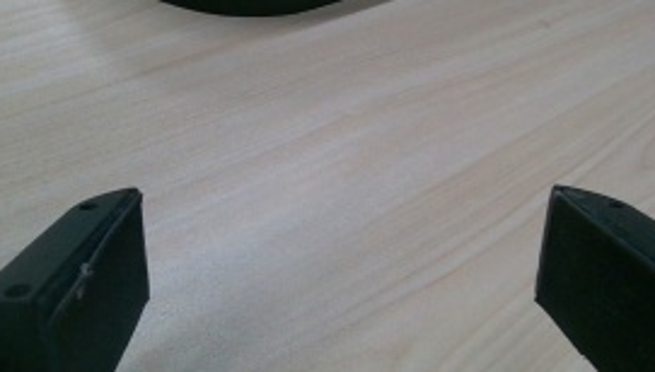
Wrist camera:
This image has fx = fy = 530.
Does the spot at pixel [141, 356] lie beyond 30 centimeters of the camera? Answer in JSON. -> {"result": false}
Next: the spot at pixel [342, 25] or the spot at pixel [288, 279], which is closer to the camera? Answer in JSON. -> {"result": "spot at pixel [288, 279]"}
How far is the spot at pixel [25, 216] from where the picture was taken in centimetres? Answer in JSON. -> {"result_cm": 14.1}
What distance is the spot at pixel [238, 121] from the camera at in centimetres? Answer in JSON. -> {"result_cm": 17.9}
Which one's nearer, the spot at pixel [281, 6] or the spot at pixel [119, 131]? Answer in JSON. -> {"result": "spot at pixel [119, 131]"}
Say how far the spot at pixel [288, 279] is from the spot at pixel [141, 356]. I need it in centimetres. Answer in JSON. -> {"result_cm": 4.6}
